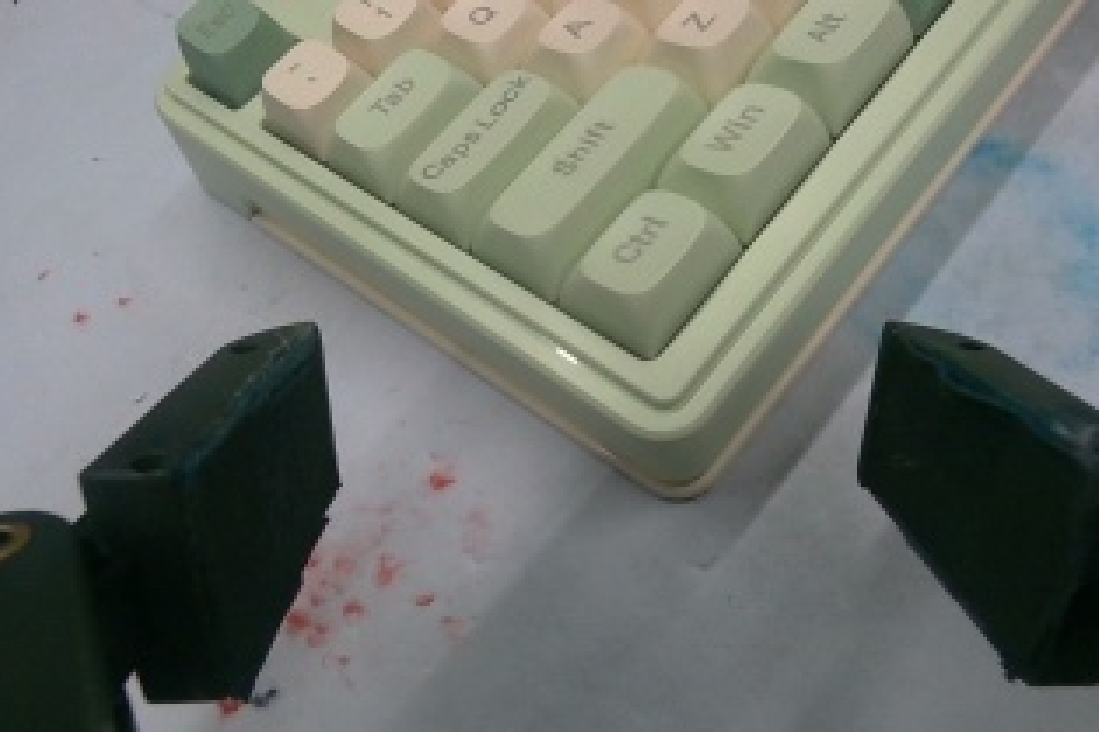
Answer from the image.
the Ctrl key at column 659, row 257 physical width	2.2 cm
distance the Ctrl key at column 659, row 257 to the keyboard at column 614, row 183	1.7 cm
